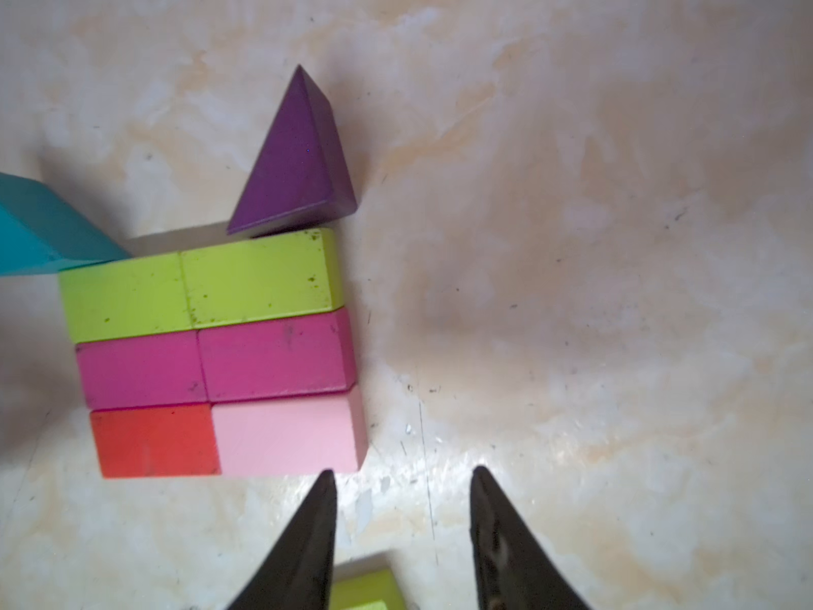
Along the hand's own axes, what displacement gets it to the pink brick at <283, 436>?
The gripper should go 4.7 cm to the left, 2.1 cm down and 3.9 cm forward.
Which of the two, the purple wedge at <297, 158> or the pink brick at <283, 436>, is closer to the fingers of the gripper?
I'd say the pink brick.
